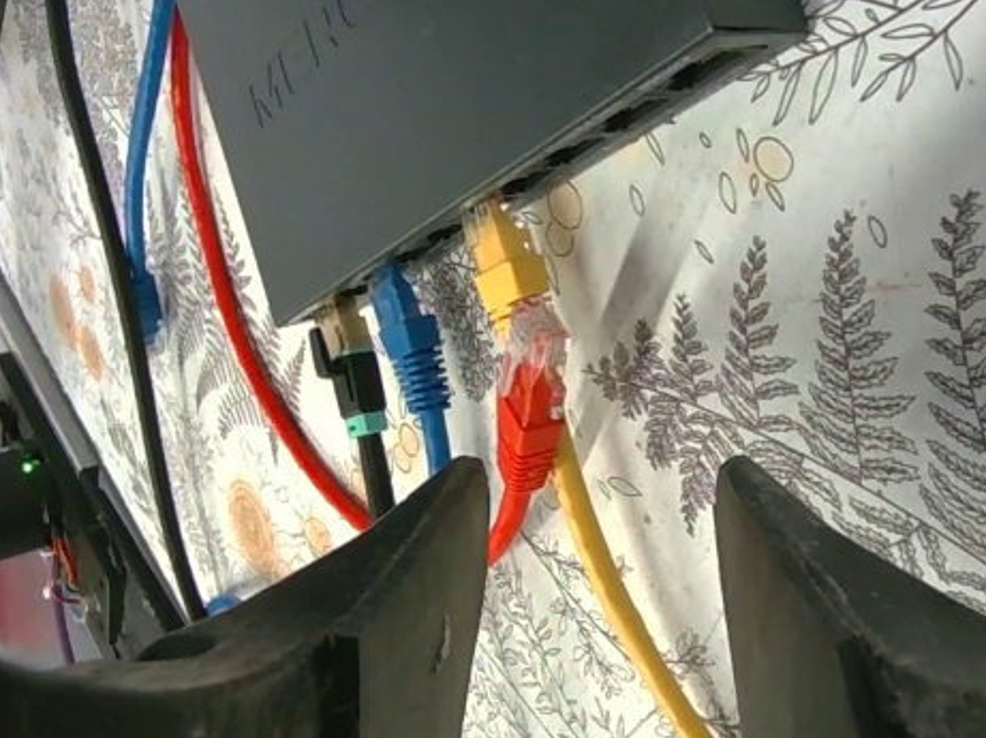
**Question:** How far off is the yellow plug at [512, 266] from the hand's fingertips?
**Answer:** 0.051 m

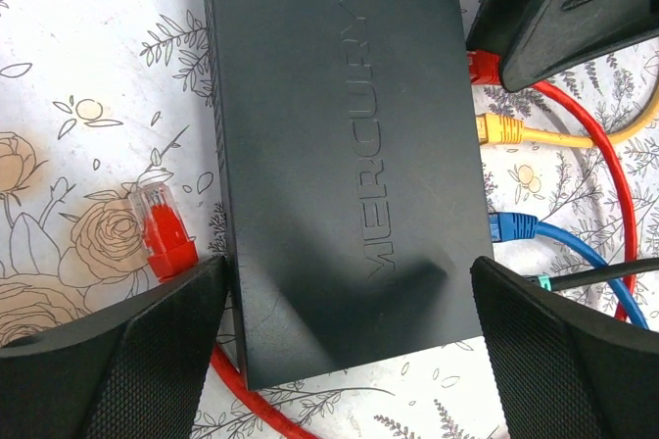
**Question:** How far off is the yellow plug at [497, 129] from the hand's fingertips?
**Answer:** 0.092 m

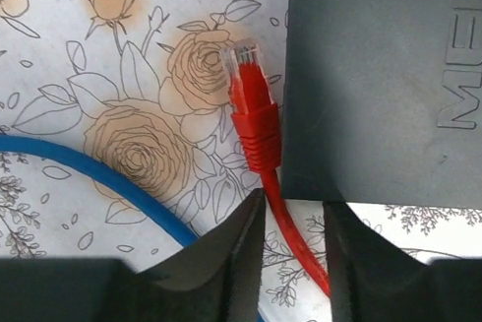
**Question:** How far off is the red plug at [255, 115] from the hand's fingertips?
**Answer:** 0.033 m

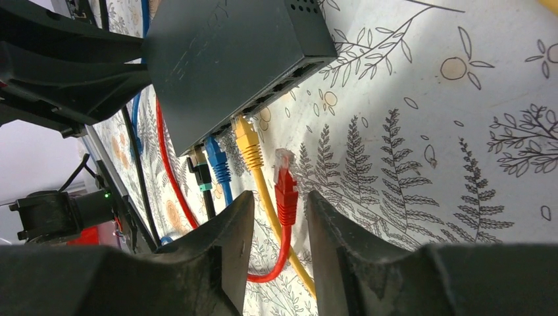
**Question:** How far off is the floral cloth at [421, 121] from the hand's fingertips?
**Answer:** 0.075 m

